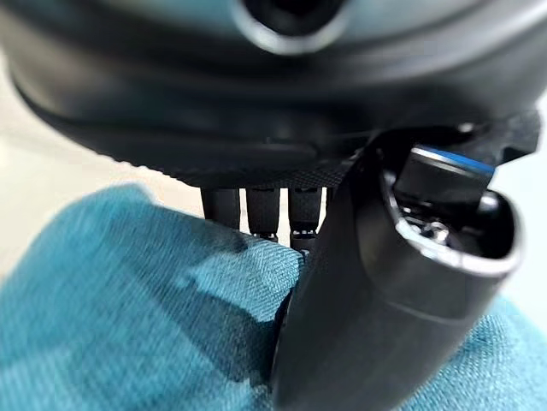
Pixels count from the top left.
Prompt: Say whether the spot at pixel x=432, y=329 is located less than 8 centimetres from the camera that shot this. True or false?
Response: true

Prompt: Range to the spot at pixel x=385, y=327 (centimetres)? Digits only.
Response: 5.6

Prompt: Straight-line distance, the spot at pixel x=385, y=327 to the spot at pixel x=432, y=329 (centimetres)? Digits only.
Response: 0.9

